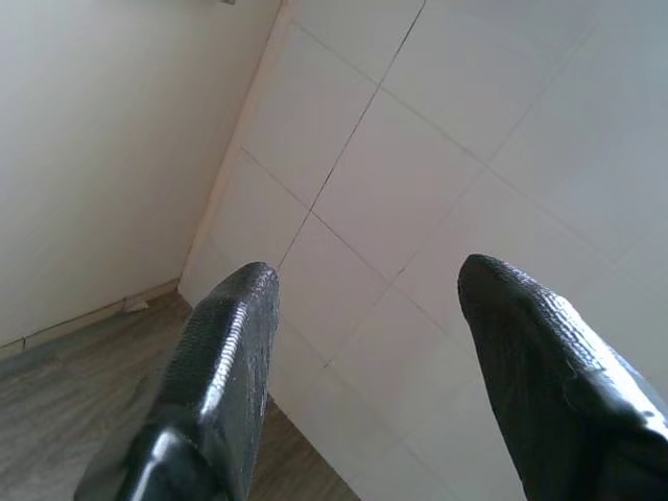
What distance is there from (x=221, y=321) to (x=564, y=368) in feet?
0.170

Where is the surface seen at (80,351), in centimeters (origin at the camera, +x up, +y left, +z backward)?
(-21.4, 51.3, -84.3)

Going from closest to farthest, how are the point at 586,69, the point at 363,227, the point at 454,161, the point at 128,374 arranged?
the point at 586,69 → the point at 454,161 → the point at 363,227 → the point at 128,374

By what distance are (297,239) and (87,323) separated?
0.485m

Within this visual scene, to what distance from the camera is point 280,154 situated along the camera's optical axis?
76.9 centimetres

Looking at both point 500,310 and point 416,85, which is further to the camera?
point 416,85

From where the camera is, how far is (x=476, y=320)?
93 millimetres

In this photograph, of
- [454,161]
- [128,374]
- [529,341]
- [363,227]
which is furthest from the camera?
[128,374]

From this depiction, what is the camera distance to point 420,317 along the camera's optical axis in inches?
27.45

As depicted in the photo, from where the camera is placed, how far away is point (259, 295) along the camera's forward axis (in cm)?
8.0

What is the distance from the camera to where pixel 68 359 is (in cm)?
82.4

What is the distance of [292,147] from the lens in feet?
2.460

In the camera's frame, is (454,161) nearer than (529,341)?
No

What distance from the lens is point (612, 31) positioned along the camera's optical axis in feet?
1.494

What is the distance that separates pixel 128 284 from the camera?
2.899ft

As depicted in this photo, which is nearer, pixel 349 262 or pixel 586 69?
pixel 586 69

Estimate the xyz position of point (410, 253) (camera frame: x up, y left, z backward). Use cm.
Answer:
(-1.3, -11.8, -67.1)

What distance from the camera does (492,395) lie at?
0.278 feet

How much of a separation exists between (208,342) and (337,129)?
65.6cm

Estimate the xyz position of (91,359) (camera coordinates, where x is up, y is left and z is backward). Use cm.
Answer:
(-23.0, 49.0, -84.1)

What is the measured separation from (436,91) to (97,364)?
806mm

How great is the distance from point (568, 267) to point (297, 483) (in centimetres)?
65.9

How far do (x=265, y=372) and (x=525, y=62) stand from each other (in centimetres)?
54.6
